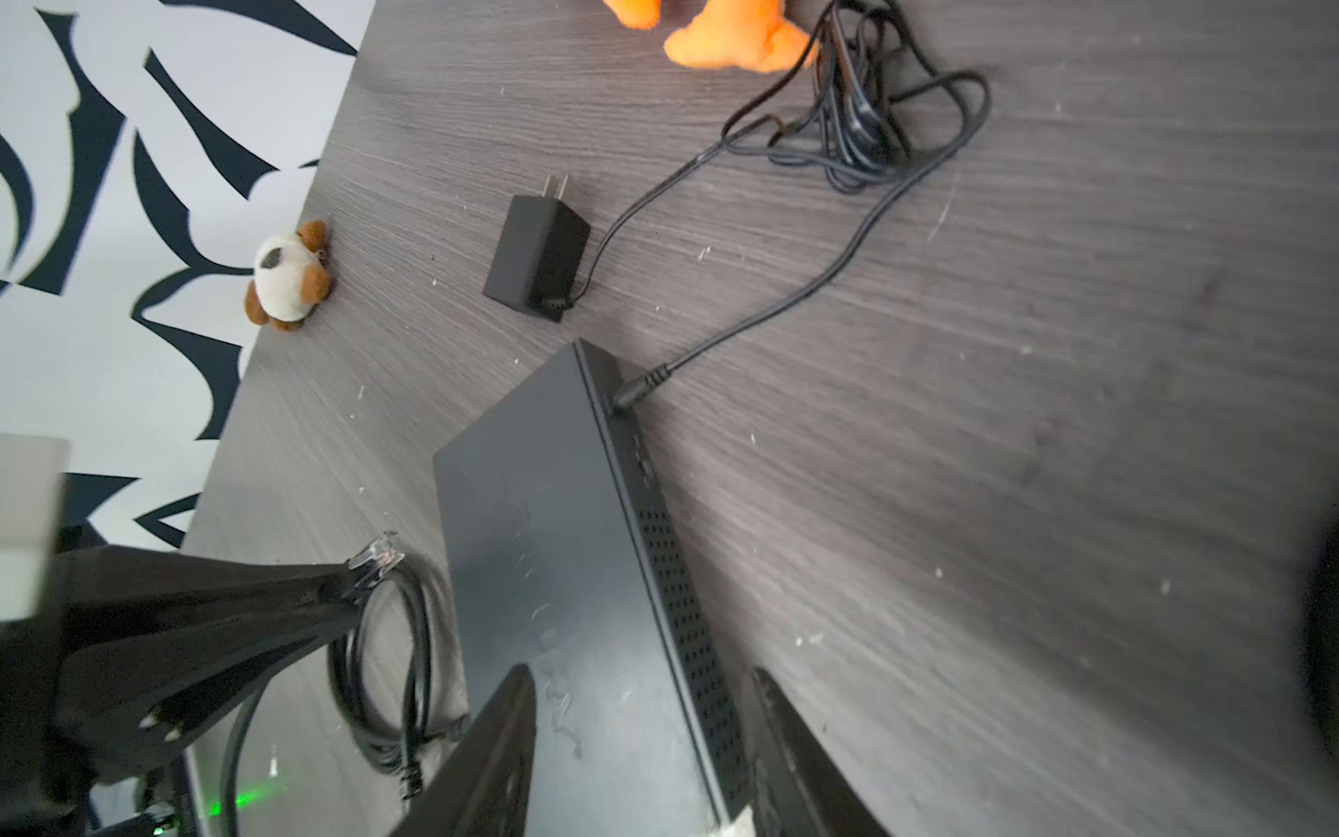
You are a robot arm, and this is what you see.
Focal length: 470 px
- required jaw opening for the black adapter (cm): 4
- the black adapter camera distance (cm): 22
